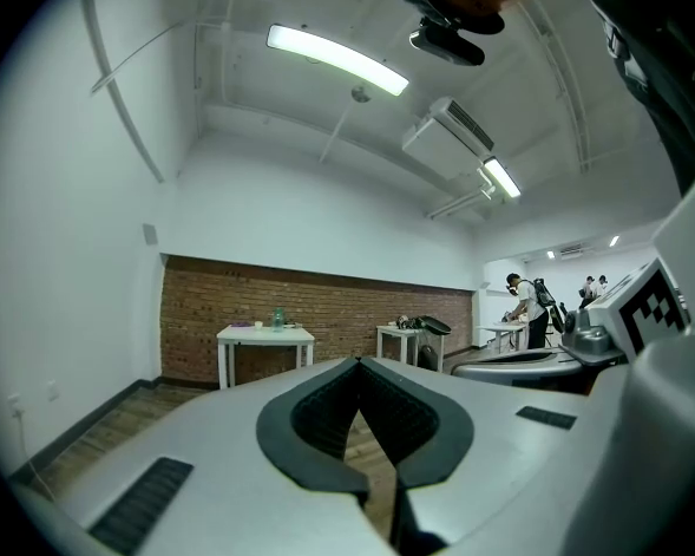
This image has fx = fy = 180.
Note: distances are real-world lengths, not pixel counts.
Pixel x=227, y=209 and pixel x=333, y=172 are 1.57 m apart.
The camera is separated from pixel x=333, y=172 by 2.45 m.
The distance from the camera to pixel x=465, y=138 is 1.47 m.
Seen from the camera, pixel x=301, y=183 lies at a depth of 2.21 m.
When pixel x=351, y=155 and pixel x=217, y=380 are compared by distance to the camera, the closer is pixel x=217, y=380.
